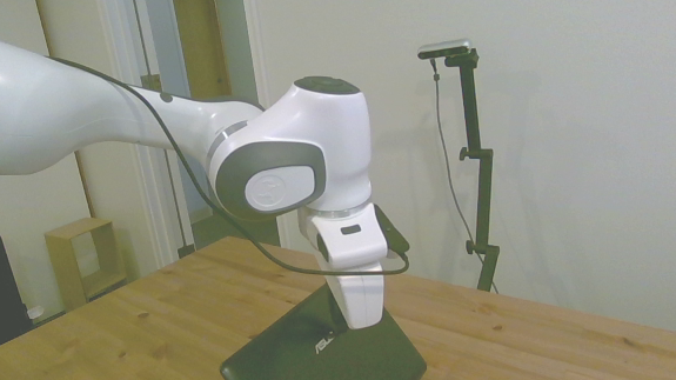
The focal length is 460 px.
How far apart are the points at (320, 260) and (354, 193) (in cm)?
13.6
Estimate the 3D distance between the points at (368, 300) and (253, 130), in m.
0.214
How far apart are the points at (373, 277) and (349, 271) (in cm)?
2.5
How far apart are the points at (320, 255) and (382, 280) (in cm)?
11.9
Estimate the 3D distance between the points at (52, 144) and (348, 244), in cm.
28.8
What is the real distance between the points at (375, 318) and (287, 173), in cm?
19.0
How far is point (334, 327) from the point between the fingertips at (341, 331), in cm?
1.9
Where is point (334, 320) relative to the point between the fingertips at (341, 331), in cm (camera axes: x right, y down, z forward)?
-1.1, -2.1, -2.2
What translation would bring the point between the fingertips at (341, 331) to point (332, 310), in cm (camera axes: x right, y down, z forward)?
-1.4, -3.5, -2.0
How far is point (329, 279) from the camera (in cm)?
55.9
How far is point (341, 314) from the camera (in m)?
0.603
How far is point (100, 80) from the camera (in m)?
0.445
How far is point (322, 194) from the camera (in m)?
0.485
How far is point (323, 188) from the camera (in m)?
0.470
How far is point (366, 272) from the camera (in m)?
0.484
